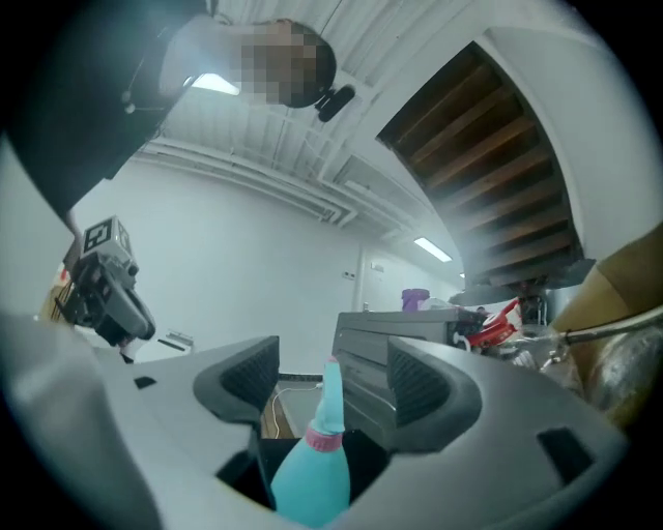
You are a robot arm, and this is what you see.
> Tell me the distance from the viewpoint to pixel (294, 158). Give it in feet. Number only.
5.7
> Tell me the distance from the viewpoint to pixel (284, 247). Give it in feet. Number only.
6.5
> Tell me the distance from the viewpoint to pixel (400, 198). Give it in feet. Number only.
6.6
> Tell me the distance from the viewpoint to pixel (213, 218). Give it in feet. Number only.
5.5
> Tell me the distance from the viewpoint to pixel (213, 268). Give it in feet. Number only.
5.2
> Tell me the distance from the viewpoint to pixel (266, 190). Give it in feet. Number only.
6.2
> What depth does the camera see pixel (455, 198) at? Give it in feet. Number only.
4.0
